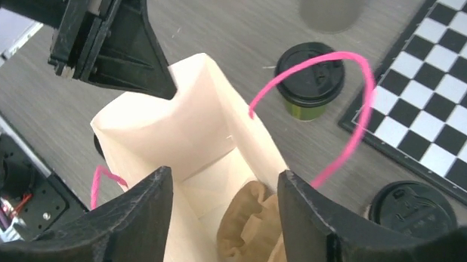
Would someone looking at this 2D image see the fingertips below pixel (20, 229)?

no

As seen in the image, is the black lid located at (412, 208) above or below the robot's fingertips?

below

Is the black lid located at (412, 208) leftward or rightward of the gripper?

right

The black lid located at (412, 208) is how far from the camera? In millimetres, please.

352

